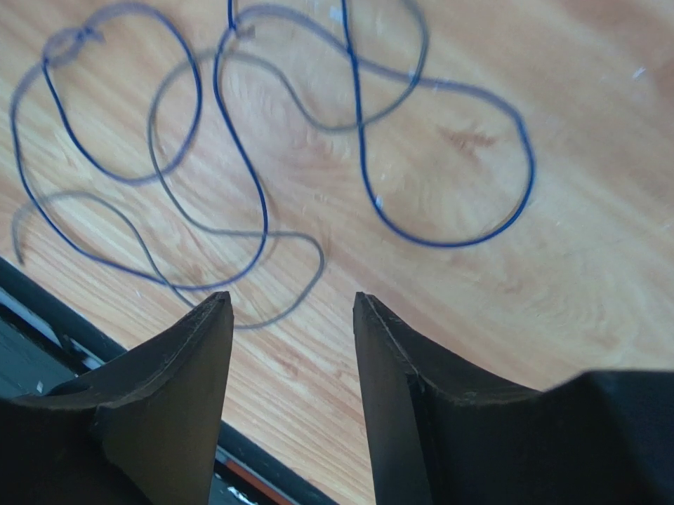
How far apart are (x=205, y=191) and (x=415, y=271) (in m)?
0.11

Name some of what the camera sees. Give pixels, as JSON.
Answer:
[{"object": "cables", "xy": [253, 171]}]

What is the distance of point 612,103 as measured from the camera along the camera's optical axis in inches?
7.18

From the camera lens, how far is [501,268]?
210mm

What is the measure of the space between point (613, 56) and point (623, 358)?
13.0cm

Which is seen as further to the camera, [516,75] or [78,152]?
[78,152]

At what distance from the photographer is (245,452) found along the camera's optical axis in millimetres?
271

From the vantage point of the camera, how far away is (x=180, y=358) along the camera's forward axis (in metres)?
0.09

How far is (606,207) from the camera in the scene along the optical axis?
0.20 metres

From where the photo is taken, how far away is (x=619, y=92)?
18.1 centimetres

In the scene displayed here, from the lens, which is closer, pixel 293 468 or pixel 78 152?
pixel 78 152

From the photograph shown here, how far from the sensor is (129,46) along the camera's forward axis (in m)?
0.20

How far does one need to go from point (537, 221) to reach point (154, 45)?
0.19m

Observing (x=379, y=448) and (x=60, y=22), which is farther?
(x=60, y=22)

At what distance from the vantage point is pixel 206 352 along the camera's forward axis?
104 mm

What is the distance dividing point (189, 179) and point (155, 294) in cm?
7.0

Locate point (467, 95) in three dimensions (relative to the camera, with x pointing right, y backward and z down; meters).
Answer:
(0.052, -0.188, -0.064)

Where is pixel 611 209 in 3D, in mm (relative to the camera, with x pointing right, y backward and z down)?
(112, -195, -18)
